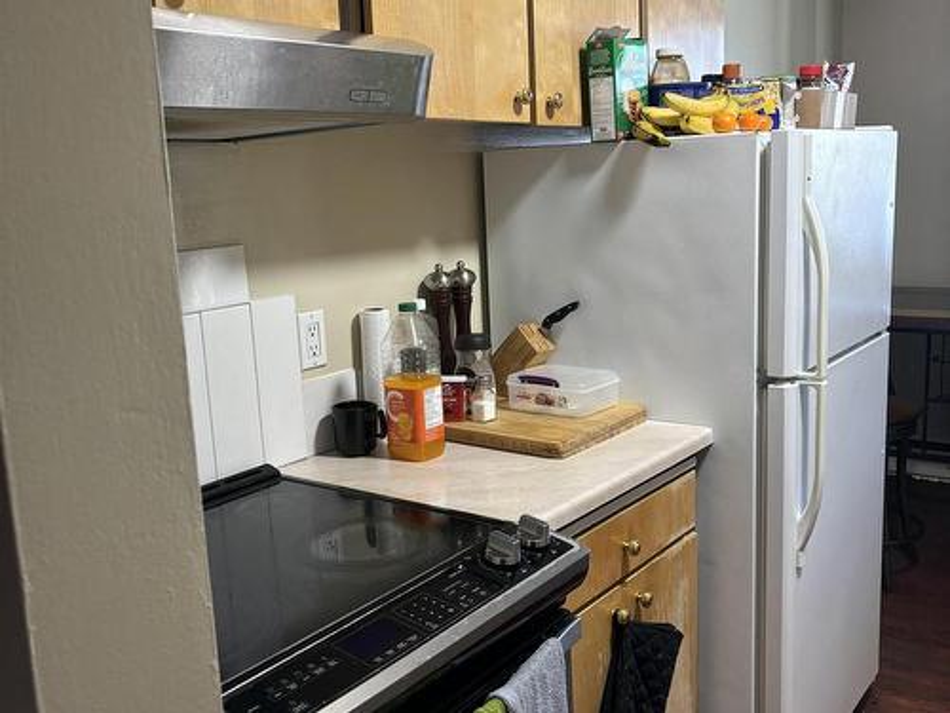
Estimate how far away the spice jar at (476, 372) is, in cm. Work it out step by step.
Edges: (470, 333), (482, 422)
Real span ≈ 19.0 cm
Apparent span = √((482 − 470)² + (422 − 333)²) = 90 px
Focal length ≈ 960 px
Depth = focal length × real span ÷ apparent span = 960 × 19.0 ÷ 90 = 202.7 cm
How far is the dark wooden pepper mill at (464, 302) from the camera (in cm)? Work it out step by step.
Edges: (460, 260), (469, 334)
Real span ≈ 16.6 cm
Apparent span = √((469 − 460)² + (334 − 260)²) = 75 px
Depth = focal length × real span ÷ apparent span = 960 × 16.6 ÷ 75 = 212.5 cm
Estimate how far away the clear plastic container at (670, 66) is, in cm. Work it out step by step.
Edges: (651, 73), (689, 73)
Real span ≈ 8.4 cm
Apparent span = 689 − 651 = 38 px
Depth = focal length × real span ÷ apparent span = 960 × 8.4 ÷ 38 = 212.2 cm
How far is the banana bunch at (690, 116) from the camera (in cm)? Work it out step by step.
Edges: (640, 111), (738, 115)
Real span ≈ 19.7 cm
Apparent span = √((738 − 640)² + (115 − 111)²) = 98 px
Depth = focal length × real span ÷ apparent span = 960 × 19.7 ÷ 98 = 193.0 cm
